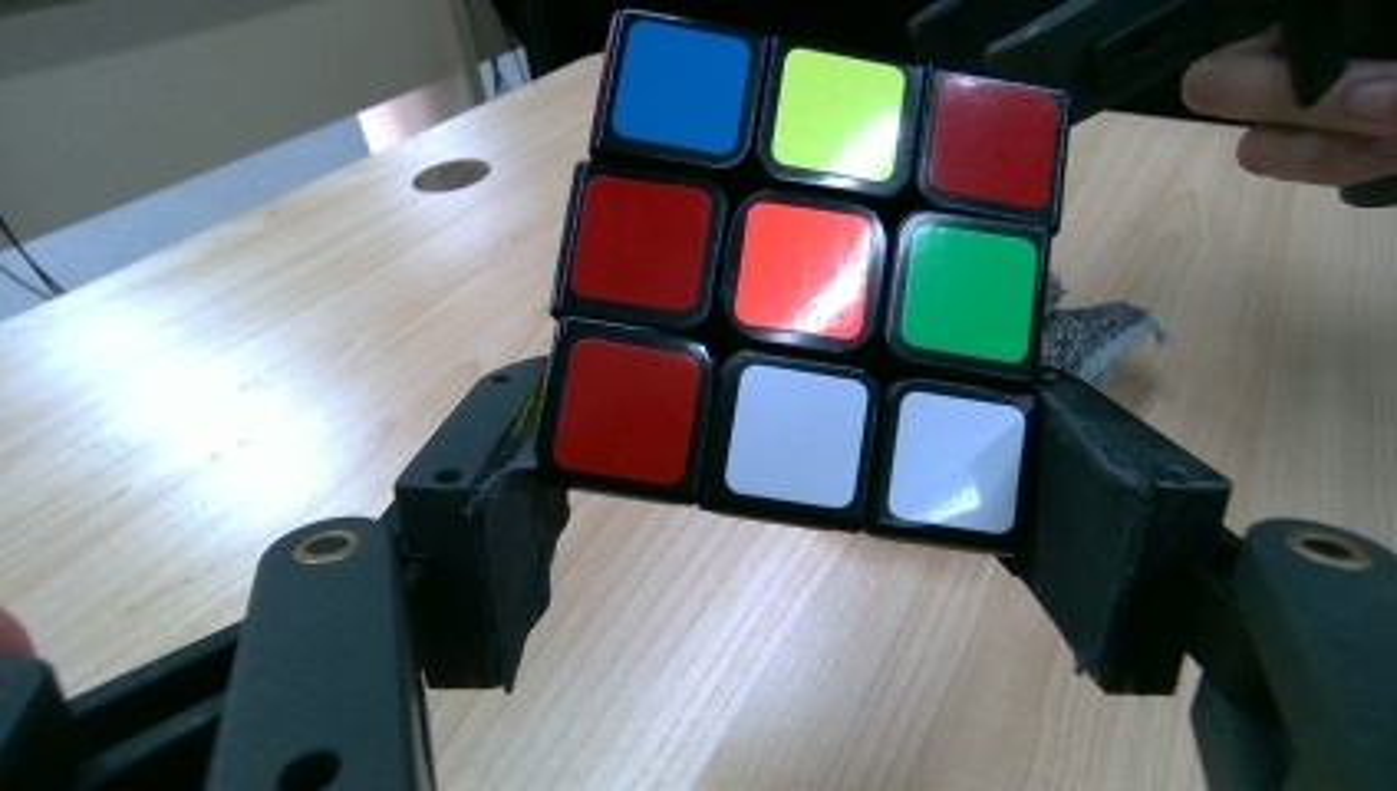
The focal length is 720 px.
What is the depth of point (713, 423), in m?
0.08
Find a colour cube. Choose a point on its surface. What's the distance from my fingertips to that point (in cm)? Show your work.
Where the fingertips would meet: pixel (758, 442), depth: about 11.4 cm
Colour cube: pixel (812, 212), depth: about 8.5 cm
Ahead = object depth - fingertip depth = 8.5 - 11.4 = -2.9 cm
Right of the fingertips: about 0.4 cm
Down from the fingertips: about -2.9 cm
Distance = sqrt(ahead^2 + right^2 + down^2) = sqrt((-2.9)^2 + 0.4^2 + (-2.9)^2) = 4.1 cm
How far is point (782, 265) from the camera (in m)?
0.08
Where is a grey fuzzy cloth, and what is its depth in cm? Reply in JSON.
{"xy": [1092, 334], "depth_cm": 25.6}
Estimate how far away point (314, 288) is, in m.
0.36
